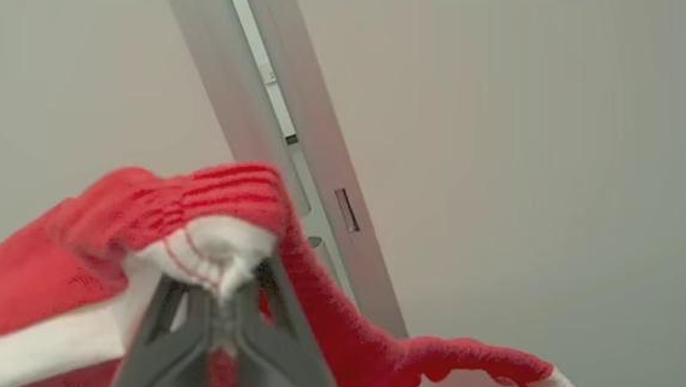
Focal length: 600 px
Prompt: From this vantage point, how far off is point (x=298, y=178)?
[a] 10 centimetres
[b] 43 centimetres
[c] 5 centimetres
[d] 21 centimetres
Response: [b] 43 centimetres

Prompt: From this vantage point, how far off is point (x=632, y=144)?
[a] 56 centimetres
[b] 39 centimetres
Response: [b] 39 centimetres

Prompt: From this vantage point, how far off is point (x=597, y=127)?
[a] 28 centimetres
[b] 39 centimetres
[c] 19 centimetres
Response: [b] 39 centimetres

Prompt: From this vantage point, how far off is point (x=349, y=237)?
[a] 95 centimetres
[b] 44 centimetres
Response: [b] 44 centimetres

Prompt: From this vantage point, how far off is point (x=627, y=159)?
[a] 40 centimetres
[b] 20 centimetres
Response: [a] 40 centimetres

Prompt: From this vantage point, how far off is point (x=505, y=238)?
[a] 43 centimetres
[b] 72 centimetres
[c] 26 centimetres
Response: [a] 43 centimetres

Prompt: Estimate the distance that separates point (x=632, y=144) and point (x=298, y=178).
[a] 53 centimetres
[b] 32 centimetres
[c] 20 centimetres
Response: [c] 20 centimetres

